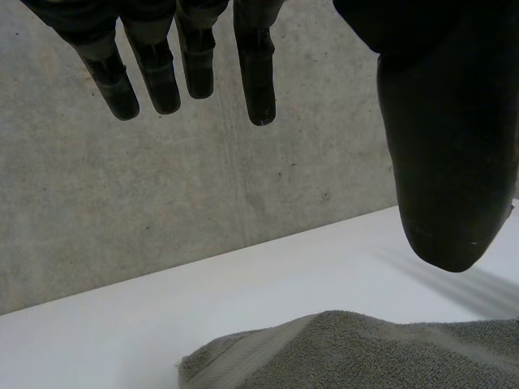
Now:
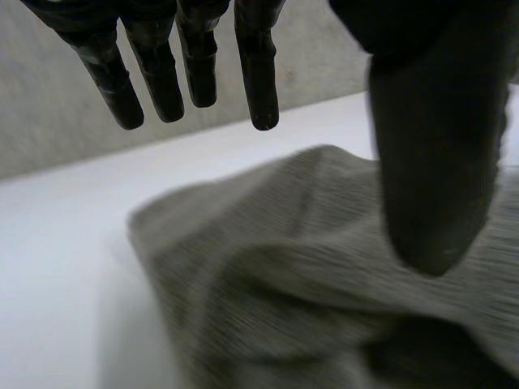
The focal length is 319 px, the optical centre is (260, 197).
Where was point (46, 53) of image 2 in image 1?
[123, 192]
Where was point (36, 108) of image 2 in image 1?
[109, 233]
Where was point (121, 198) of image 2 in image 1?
[171, 324]
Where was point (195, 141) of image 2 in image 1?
[238, 260]
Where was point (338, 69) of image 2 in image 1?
[370, 187]
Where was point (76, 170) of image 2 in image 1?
[135, 286]
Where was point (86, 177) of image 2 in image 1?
[142, 295]
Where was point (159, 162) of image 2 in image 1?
[205, 283]
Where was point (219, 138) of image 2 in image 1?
[259, 258]
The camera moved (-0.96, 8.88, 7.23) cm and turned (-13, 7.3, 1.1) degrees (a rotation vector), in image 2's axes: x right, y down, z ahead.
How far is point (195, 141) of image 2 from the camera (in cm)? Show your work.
In image 1: (238, 260)
Lens distortion: small
With the camera's turn undone = (238, 260) rotated by (13, -7.3, -1.1) degrees = (198, 188)
Disparity in y = 188 − 141 = 47 px
Pixels from centre = 188 − 197 = -9 px
Depth = (focal length × move down − pixels from centre × move ahead) / disparity = (319 × 8.88 − (-9) × 7.23) / 47 = (2832.72 − (-65.07)) / 47 = 2897.79 / 47 = 61.7 cm
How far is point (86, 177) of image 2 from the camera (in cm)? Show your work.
In image 1: (142, 295)
Lens distortion: small
With the camera's turn undone = (142, 295) rotated by (13, -7.3, -1.1) degrees = (101, 226)
Disparity in y = 226 − 177 = 49 px
Pixels from centre = 226 − 197 = 29 px
Depth = (focal length × move down − pixels from centre × move ahead) / disparity = (319 × 8.88 − 29 × 7.23) / 49 = (2832.72 − 209.67) / 49 = 2623.05 / 49 = 53.5 cm
